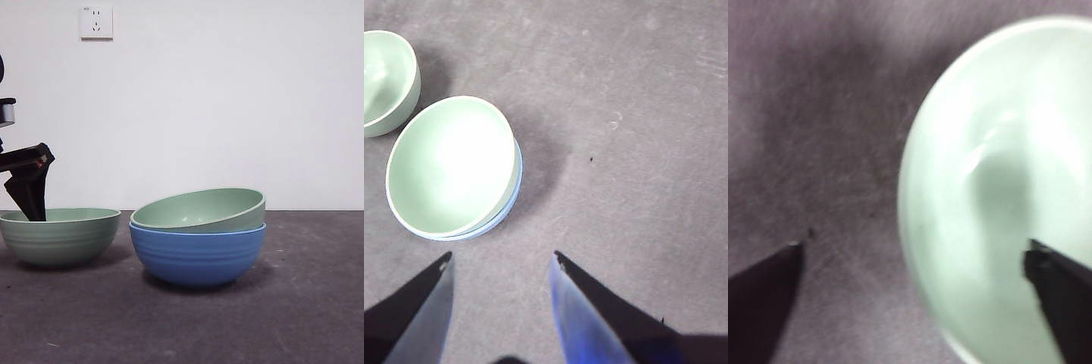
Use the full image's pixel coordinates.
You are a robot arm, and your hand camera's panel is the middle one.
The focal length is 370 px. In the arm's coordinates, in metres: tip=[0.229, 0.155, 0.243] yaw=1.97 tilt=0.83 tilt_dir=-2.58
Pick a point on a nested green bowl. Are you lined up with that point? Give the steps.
Nested green bowl: pixel (451, 165)
Spot straight below the gripper: (546, 327)
Gap right in the image ≈ -0.095 m
Gap up in the image ≈ 0.166 m
Image right, in the arm's axes = (cos(yaw), sin(yaw)) = (cos(1.97), sin(1.97)) = (-0.389, 0.921)
Image up, in the arm's axes = (-sin(yaw), cos(yaw)) = (-0.921, -0.389)
Move = gap right · image right + gap up · image up = -0.095 · (-0.389, 0.921) + 0.166 · (-0.921, -0.389) = (-0.116, -0.152) m
New position = tip + move = (0.229, 0.155) + (-0.116, -0.152) = (0.113, 0.003) m
Distance to move = √((-0.116)² + (-0.152)²) = 0.191 m
Lined up (within 0.02 m)? 0.191 ≥ 0.02, so no
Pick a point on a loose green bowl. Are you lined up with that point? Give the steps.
Loose green bowl: pixel (368, 83)
Spot straight below the gripper: (546, 327)
Gap right in the image ≈ -0.212 m
Gap up in the image ≈ 0.293 m
Image right, in the arm's axes = (cos(yaw), sin(yaw)) = (cos(1.97), sin(1.97)) = (-0.389, 0.921)
Image up, in the arm's axes = (-sin(yaw), cos(yaw)) = (-0.921, -0.389)
Move = gap right · image right + gap up · image up = -0.212 · (-0.389, 0.921) + 0.293 · (-0.921, -0.389) = (-0.187, -0.309) m
New position = tip + move = (0.229, 0.155) + (-0.187, -0.309) = (0.042, -0.154) m
Distance to move = √((-0.187)² + (-0.309)²) = 0.361 m
Lined up (within 0.02 m)? 0.361 ≥ 0.02, so no
